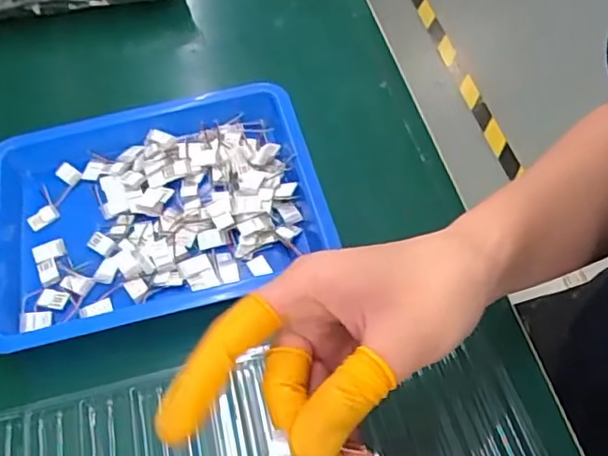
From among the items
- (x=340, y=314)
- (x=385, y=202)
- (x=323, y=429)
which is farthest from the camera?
(x=385, y=202)

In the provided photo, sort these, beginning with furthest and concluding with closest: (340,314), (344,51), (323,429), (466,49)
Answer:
1. (466,49)
2. (344,51)
3. (340,314)
4. (323,429)

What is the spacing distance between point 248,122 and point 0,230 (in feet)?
0.612

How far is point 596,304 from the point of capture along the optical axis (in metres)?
0.321

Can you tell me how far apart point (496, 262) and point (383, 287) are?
52 mm

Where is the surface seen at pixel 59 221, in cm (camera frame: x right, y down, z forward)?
(-16.5, -0.4, 39.8)

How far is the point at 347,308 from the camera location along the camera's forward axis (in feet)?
0.756

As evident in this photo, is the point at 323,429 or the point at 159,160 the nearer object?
the point at 323,429

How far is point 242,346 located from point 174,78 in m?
0.362

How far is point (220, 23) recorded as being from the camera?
1.756 feet

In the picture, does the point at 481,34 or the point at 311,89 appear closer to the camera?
the point at 311,89

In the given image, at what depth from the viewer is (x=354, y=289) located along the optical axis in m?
0.230

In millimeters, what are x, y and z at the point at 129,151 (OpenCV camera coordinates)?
(-126, -55, 427)

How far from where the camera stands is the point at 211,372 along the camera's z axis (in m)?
0.225

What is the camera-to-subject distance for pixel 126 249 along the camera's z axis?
0.381m

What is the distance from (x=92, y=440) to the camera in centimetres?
31.6

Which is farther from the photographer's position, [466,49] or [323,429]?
[466,49]

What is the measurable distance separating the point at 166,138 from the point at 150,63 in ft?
0.464

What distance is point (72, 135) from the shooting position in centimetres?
42.0

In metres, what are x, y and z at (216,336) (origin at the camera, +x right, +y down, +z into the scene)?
(-0.034, 0.042, 0.227)

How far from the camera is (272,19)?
20.89 inches

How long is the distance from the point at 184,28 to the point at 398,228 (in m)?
0.267
